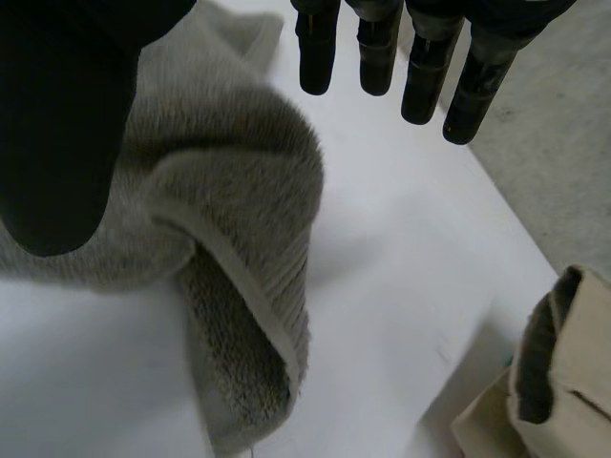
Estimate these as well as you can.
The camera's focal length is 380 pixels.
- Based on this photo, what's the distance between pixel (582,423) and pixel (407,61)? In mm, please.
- It comes to 608 mm.
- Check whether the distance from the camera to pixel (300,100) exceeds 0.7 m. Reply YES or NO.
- NO
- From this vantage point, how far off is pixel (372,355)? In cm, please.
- About 26 cm from the camera.
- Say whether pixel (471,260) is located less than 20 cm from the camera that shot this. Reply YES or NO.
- NO
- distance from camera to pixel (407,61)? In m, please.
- I'd say 0.64 m.
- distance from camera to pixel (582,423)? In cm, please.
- Somewhere near 16 cm.
